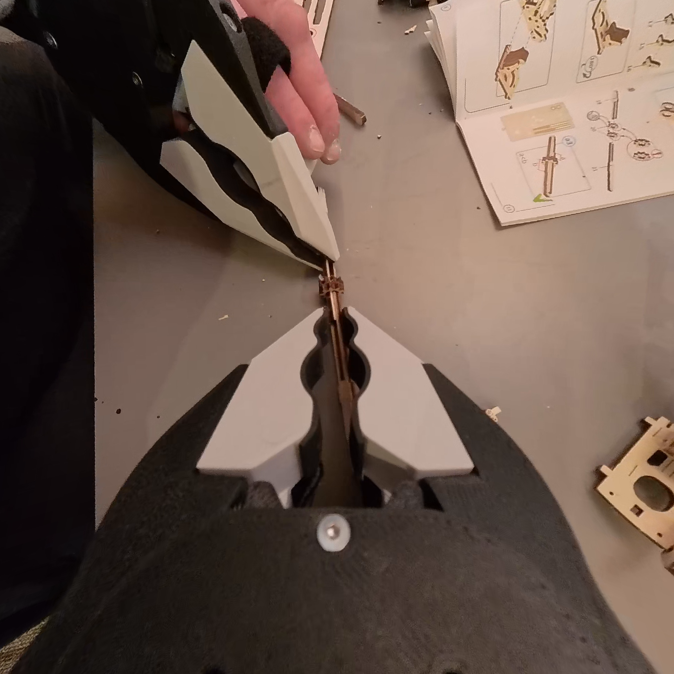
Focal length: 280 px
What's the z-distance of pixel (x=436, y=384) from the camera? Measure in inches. Approx. 3.4 inches.
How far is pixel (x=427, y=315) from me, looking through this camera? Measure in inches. Approx. 6.2 inches.
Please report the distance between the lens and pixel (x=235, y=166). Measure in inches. Approx. 6.0 inches.
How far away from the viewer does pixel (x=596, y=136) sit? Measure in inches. Approx. 7.1 inches.
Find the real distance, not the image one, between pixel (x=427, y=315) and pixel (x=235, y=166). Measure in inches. Approx. 5.2 inches.
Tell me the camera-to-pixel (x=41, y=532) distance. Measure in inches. Approx. 6.6 inches.
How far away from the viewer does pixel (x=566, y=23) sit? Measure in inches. Approx. 6.8 inches.
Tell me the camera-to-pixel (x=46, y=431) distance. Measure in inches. Approx. 6.2 inches.
